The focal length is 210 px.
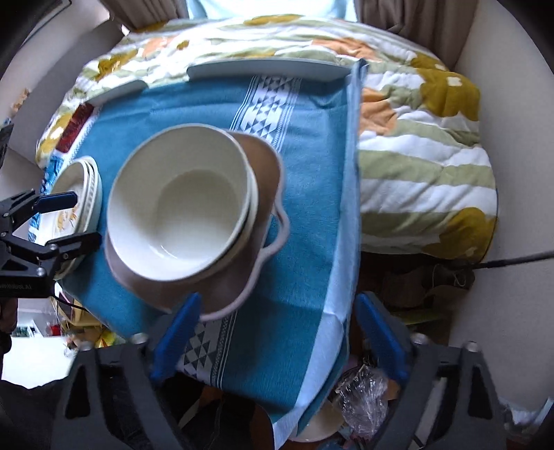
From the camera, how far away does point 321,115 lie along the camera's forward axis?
0.232 metres

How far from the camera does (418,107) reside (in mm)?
432

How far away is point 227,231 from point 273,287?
7.0 centimetres

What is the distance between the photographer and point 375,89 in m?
0.446

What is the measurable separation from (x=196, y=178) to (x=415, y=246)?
552mm

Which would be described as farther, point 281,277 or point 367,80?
point 367,80

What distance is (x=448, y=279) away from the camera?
0.553 m

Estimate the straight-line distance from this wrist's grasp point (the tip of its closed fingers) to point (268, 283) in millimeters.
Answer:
64

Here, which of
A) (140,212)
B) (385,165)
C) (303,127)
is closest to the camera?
(140,212)

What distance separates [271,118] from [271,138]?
1.34 inches

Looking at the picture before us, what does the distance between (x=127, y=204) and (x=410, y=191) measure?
1.602 ft

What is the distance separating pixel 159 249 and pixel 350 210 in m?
0.166

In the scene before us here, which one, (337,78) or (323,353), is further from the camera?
(337,78)

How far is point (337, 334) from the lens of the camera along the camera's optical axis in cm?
16.9

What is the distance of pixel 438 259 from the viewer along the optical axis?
1.820 ft

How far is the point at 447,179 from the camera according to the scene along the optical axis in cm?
38.9

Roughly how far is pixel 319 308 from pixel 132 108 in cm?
44.9

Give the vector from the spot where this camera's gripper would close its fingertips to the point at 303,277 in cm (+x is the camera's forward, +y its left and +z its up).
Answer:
(6.2, -2.2, -0.1)

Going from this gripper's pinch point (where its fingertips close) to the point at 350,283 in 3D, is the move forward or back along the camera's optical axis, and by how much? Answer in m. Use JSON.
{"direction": "forward", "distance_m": 0.038}

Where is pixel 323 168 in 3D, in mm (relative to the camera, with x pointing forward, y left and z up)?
(213, -49, 71)

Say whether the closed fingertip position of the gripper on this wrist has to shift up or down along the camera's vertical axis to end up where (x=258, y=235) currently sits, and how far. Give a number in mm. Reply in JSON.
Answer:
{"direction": "up", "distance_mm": 37}

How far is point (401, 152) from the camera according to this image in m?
0.407

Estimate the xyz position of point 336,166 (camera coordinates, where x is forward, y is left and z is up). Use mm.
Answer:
(211, -62, 73)

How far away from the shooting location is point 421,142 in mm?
402

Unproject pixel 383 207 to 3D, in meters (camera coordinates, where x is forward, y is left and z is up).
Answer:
(0.413, -0.226, 0.060)

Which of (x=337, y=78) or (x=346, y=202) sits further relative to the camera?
(x=337, y=78)

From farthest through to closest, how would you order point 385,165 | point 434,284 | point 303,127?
1. point 434,284
2. point 385,165
3. point 303,127
